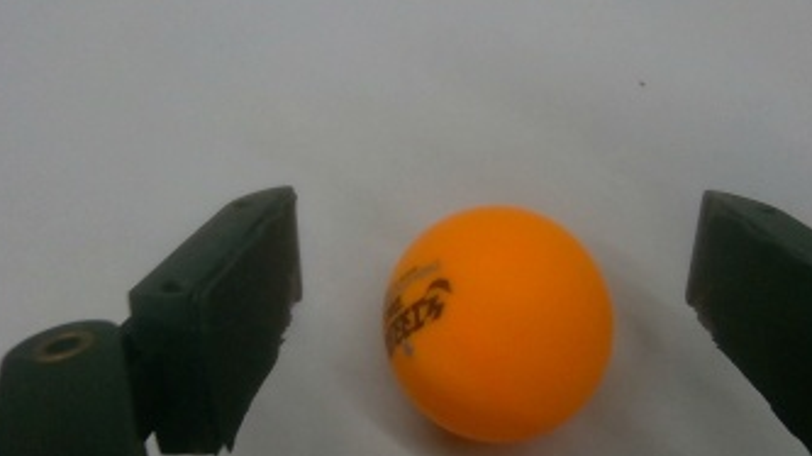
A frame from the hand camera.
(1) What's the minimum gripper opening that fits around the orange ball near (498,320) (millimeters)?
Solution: about 38 mm
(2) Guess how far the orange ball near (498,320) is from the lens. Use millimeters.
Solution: about 81 mm
